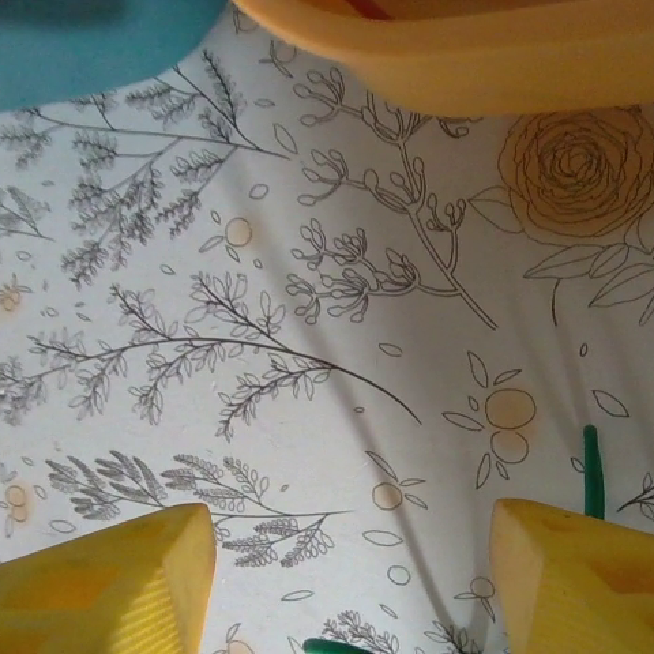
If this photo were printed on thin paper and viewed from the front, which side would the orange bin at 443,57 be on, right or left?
right
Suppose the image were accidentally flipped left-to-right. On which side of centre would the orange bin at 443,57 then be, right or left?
left
